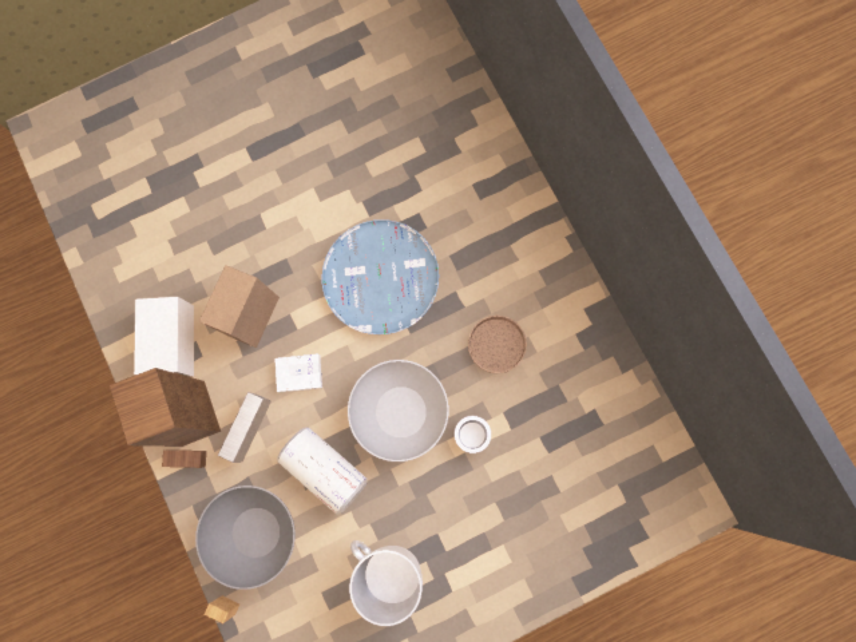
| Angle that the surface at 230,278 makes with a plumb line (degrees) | 90 |
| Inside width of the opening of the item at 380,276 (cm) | 17.7 |
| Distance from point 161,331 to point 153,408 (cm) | 17.6 |
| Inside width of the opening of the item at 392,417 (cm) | 14.0 |
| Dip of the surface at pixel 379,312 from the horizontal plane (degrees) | 0 |
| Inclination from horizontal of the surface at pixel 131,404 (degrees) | 0 |
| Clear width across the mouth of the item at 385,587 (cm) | 9.0 |
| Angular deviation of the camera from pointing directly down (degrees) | 10 |
